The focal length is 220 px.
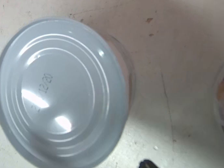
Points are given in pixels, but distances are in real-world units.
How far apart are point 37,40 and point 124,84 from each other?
48 mm

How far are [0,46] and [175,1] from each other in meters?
0.142

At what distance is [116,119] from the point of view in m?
0.108

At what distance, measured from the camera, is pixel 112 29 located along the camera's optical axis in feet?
0.534

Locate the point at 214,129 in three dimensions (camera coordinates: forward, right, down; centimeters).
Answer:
(16.2, 5.7, 2.3)

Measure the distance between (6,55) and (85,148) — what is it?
6.3 cm

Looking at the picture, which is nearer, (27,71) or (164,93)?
(27,71)

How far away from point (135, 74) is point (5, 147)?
13.0 cm

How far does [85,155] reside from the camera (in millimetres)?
113

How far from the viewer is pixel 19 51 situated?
0.112 meters

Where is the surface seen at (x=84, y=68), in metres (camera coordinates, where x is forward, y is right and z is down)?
(0.107, -0.014, -0.007)

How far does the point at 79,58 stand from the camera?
0.349 feet

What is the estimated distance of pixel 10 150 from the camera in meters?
0.191

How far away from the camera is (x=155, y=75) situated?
16.3cm

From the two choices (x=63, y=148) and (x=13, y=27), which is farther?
(x=13, y=27)

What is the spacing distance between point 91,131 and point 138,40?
7.6 cm

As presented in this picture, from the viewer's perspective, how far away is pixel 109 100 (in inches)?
4.24

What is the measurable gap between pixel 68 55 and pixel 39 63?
0.058 ft

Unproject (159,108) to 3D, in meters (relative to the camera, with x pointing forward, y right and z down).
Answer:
(0.166, 0.028, 0.014)

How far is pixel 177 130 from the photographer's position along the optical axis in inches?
6.53

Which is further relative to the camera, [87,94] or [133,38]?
[133,38]
